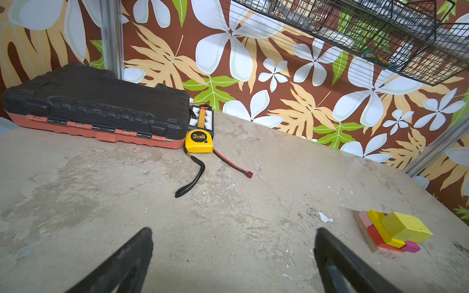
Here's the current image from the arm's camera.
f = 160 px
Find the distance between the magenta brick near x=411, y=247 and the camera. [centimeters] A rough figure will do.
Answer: Somewhere near 28 cm.
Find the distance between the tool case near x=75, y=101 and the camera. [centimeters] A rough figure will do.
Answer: Somewhere near 27 cm.
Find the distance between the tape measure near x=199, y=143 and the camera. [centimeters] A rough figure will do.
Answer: Somewhere near 34 cm.
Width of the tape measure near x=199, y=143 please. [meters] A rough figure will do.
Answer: It's about 0.06 m across.
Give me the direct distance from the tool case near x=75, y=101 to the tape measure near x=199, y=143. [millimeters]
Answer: It comes to 214 mm.
